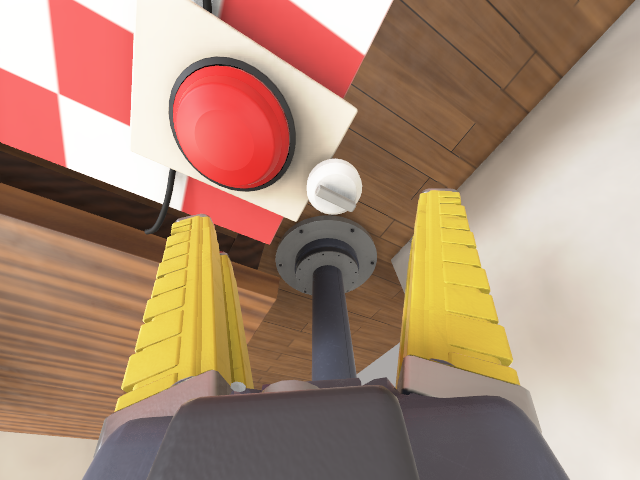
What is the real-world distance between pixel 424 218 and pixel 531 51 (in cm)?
108.4

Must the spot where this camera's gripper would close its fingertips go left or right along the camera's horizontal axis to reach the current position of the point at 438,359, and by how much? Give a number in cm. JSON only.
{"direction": "right", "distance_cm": 3.1}

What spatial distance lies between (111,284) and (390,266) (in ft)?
3.925

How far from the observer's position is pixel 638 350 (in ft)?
1.453

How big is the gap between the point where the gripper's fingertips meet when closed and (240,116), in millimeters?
91

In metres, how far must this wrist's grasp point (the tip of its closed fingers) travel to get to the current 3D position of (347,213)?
0.950

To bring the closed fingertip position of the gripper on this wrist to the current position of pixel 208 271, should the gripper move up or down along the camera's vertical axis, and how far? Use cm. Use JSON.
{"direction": "down", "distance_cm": 1.9}

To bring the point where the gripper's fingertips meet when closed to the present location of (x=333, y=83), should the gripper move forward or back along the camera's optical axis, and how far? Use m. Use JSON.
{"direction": "forward", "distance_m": 0.052}

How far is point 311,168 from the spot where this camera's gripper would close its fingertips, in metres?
0.086

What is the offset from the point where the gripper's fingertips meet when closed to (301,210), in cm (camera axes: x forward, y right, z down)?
(8.7, -1.7, -2.4)

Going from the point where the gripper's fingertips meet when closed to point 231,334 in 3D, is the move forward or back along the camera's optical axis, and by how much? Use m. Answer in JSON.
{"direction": "back", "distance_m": 0.044}

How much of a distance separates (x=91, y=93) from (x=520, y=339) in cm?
94.5

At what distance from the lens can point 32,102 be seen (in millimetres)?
202

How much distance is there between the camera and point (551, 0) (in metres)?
0.667

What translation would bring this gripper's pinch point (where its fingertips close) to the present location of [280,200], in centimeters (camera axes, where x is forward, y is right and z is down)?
(8.0, -3.7, -3.3)

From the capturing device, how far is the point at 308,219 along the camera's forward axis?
108.0cm

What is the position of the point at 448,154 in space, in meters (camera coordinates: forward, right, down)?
(0.926, 0.528, -0.351)

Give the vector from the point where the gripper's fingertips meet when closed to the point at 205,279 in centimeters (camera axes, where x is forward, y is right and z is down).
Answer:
(-5.7, -4.3, 2.2)

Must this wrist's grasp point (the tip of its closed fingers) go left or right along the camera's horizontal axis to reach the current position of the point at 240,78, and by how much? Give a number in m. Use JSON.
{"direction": "left", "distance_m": 0.050}

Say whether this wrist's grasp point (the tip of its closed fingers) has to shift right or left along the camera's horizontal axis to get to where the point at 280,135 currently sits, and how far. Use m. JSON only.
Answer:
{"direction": "left", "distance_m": 0.027}
